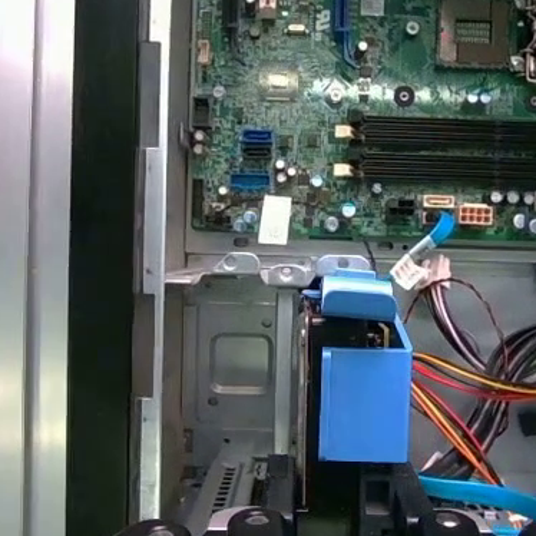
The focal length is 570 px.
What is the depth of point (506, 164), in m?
0.315
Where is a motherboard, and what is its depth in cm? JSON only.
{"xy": [371, 86], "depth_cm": 32.0}
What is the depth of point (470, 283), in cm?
33.1
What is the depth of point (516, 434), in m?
0.340
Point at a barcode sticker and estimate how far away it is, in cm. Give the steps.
Location: (277, 205)
Edges: (272, 244), (277, 197)
Span in pixels = sqrt((277 - 272)^2 + (244 - 197)^2) = 47 px
True span ≈ 2.3 cm
Distance from the camera = focal length * true span / span in pixels = 570 * 2.3 / 47 = 27.9 cm
